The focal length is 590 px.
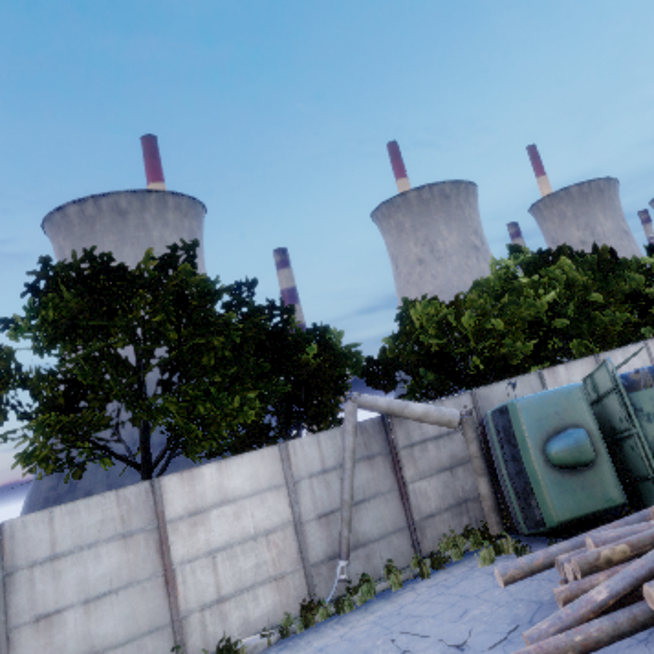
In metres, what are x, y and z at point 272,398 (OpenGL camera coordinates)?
(-1.99, -2.72, -24.93)

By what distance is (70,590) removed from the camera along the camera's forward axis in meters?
13.3

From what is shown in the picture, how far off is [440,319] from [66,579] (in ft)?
43.7

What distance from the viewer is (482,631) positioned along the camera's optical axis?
10387 millimetres

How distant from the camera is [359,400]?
16.1m

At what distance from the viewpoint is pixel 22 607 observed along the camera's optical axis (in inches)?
510

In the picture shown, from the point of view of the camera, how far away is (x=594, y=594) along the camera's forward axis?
896 cm

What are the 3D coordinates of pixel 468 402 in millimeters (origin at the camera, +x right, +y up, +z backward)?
(4242, -2142, -17295)

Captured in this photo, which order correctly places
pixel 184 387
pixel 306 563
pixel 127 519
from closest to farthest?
pixel 127 519, pixel 306 563, pixel 184 387

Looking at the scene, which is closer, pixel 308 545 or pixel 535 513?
pixel 535 513

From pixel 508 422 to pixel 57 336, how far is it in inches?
437

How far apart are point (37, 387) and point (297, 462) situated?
7472 mm

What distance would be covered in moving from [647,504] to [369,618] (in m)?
6.60

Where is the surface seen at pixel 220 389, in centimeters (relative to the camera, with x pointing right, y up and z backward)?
(-289, -166, -1795)

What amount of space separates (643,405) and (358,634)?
29.3 ft

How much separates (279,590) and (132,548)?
335cm

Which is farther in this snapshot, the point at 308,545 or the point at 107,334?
the point at 107,334

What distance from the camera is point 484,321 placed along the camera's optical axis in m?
19.8

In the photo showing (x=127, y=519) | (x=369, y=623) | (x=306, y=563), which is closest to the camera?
(x=369, y=623)

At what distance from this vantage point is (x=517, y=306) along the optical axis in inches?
900

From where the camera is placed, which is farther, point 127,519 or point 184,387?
point 184,387

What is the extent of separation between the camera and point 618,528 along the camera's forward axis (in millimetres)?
10079

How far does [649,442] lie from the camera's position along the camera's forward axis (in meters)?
14.7
